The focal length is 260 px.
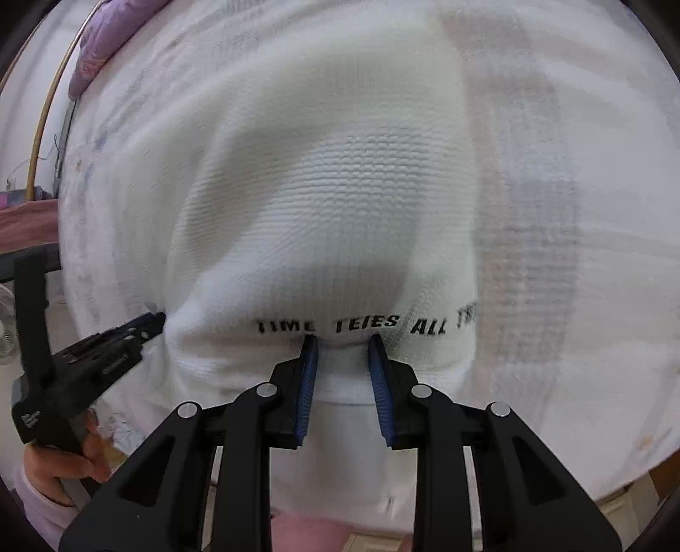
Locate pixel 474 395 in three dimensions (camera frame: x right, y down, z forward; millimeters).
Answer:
(98, 88, 160)

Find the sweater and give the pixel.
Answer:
(340, 191)

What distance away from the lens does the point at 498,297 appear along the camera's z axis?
144 mm

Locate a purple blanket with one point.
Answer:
(106, 43)

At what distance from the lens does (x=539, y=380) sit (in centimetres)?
14.2

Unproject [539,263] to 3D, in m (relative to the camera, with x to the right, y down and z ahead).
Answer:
(0.127, -0.009, 0.131)

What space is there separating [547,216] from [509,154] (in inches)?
1.83

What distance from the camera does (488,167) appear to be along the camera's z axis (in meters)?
0.134

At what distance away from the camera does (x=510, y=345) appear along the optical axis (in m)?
0.147

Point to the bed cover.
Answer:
[573, 212]

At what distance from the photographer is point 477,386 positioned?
158mm

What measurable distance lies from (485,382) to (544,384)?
0.053 metres

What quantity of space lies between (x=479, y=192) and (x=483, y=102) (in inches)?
2.60

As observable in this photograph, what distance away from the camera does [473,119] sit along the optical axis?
5.09 inches

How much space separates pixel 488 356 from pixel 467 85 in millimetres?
186

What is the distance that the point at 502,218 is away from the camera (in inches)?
5.36

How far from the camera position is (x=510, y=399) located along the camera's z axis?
0.498 feet
